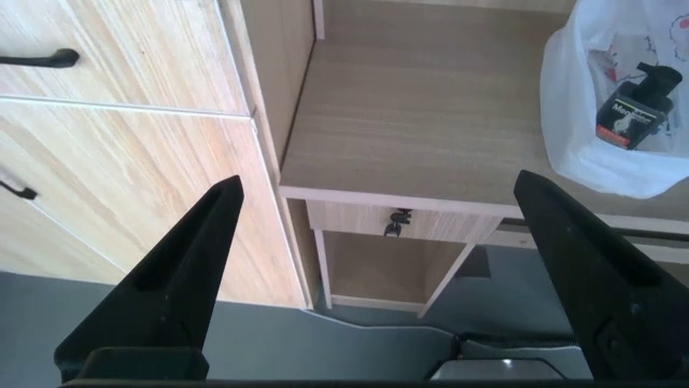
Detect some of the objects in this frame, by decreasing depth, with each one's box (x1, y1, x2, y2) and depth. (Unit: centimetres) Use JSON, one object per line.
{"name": "wooden cabinet", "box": [0, 190, 125, 283], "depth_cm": 81.1}
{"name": "white plastic bag", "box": [540, 0, 689, 198], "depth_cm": 57.2}
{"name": "wooden cabinet", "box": [0, 100, 304, 306], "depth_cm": 50.6}
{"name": "black pump bottle", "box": [596, 63, 683, 150], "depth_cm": 41.7}
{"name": "wooden cabinet", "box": [0, 0, 250, 115], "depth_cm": 31.6}

